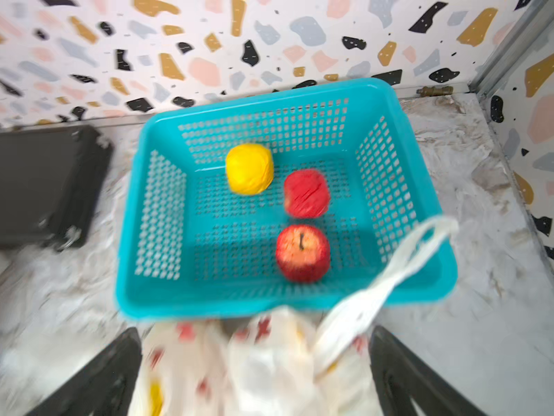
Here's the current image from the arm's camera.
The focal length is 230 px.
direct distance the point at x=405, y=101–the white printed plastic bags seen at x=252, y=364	46 centimeters
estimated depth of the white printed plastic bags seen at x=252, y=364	18 centimeters
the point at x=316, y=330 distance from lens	21 centimeters
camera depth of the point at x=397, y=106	30 centimeters
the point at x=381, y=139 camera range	32 centimeters
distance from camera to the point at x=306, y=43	37 centimeters
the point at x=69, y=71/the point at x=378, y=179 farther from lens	the point at x=69, y=71
